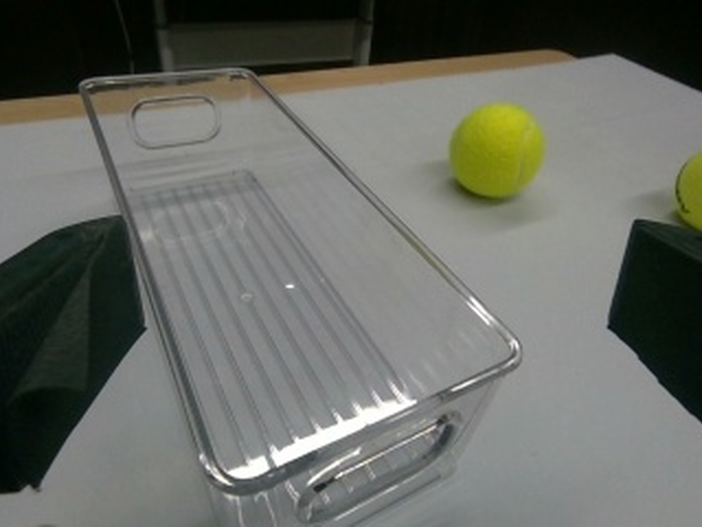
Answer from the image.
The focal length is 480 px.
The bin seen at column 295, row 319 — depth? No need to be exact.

~10 inches

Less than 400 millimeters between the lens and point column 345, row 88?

nope

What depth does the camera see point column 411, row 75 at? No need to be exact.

~23 inches

